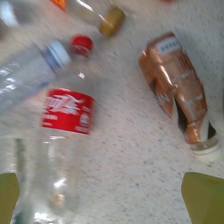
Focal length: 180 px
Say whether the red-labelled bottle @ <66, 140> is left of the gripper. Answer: yep
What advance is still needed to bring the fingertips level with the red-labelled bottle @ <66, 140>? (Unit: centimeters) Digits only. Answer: 14.9
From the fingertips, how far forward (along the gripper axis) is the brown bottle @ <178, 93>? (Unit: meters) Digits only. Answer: 0.133
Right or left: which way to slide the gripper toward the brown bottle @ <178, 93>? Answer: right
